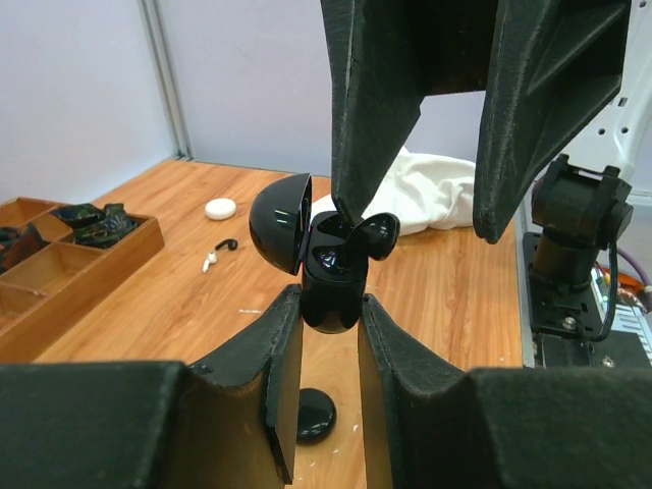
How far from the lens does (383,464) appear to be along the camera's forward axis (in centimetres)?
6.9

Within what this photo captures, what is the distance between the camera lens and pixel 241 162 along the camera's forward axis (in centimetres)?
92.9

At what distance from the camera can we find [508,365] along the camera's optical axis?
38.9cm

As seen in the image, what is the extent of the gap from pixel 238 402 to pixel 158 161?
0.954 meters

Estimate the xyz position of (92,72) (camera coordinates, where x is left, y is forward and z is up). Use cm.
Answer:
(42.9, 70.3, 31.3)

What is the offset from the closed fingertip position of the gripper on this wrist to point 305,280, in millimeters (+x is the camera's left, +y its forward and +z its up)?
(7, -29, 9)

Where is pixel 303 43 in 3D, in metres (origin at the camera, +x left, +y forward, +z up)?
(0.055, 0.739, 0.383)

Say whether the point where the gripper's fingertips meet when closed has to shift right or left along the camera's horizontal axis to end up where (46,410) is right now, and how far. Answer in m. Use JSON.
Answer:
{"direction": "left", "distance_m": 0.022}

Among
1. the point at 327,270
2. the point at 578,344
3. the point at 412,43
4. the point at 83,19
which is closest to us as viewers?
the point at 327,270

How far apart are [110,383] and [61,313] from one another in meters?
0.485

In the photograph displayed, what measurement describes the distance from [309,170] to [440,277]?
0.472 metres

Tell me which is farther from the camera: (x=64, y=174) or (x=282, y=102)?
(x=282, y=102)

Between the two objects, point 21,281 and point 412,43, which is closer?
point 412,43

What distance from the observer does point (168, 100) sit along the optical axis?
0.875 m

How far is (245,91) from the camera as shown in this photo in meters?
0.828

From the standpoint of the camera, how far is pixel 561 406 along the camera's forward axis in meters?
0.032

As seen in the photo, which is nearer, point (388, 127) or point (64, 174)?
point (388, 127)

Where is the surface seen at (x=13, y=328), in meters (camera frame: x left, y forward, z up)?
(0.308, 0.380, -0.078)

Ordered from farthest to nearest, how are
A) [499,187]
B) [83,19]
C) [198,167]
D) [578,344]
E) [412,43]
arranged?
1. [198,167]
2. [83,19]
3. [578,344]
4. [412,43]
5. [499,187]

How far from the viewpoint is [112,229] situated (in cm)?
51.3

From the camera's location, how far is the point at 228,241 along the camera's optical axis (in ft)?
1.867

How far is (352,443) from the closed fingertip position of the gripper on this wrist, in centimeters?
22.6

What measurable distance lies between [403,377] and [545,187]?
0.413 metres

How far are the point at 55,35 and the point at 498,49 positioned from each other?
30.77 inches

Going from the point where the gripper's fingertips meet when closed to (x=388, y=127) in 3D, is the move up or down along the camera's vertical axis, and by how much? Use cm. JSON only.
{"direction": "up", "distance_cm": 5.9}

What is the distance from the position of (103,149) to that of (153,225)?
320 mm

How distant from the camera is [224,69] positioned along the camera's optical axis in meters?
0.817
